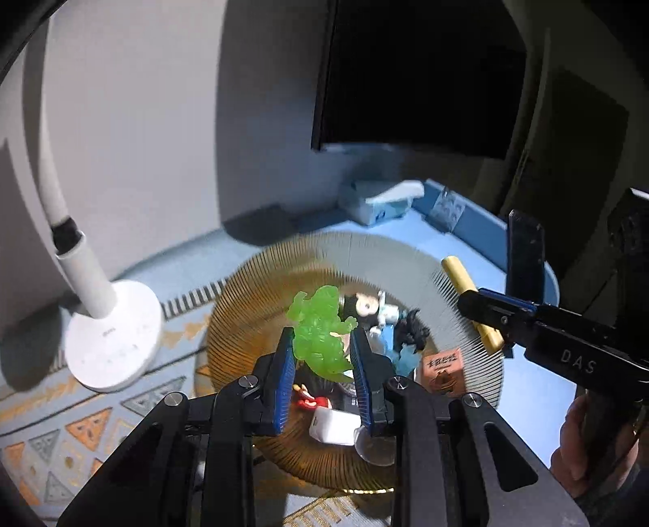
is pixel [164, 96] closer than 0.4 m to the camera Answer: Yes
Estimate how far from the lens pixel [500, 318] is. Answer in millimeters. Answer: Its depth is about 118 mm.
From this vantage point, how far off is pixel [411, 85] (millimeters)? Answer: Roughly 262 mm from the viewpoint.
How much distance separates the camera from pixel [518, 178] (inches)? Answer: Close to 45.7 in.
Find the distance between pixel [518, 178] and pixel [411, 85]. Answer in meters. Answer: approx 1.504 m
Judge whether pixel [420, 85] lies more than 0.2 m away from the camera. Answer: Yes
